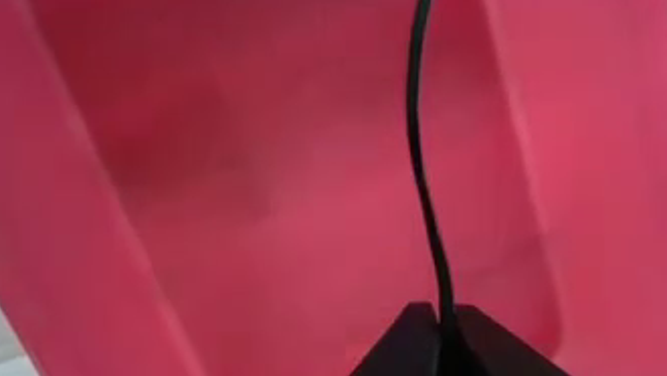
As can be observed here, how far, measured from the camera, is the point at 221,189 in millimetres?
174

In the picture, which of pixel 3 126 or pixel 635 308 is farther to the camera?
pixel 635 308

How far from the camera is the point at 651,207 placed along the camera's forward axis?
0.196 metres

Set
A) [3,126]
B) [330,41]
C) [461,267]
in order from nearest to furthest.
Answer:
[3,126], [330,41], [461,267]

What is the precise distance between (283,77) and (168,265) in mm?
58

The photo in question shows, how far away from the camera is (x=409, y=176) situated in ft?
0.600

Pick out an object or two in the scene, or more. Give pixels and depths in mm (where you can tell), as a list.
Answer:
- red bin (217, 150): 172 mm
- thin dark fork (413, 73)

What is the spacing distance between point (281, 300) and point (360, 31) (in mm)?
76

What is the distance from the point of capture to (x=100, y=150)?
0.166m

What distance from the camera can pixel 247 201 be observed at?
176mm

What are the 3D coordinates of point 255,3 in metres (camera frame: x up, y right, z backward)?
(0.045, -0.019, -0.165)

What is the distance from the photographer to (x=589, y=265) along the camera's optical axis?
198 mm

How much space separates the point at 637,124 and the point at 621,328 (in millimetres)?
65

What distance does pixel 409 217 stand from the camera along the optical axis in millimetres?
185

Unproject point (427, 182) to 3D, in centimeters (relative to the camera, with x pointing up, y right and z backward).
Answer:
(0.1, 2.7, -18.3)

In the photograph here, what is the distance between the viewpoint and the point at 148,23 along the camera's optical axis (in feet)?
0.530

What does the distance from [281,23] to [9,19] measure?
0.061 meters

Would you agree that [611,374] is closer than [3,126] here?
No
